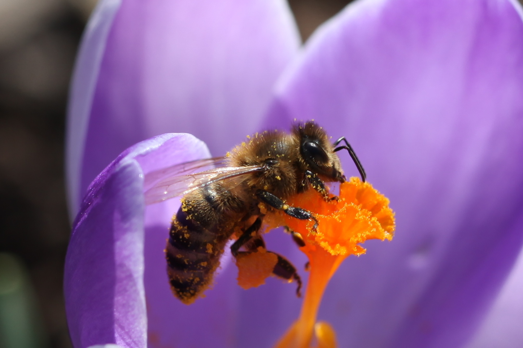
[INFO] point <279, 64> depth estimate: 84 millimetres.
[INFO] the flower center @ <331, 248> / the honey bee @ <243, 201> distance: 7 millimetres.
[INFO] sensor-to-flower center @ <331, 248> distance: 65 millimetres.
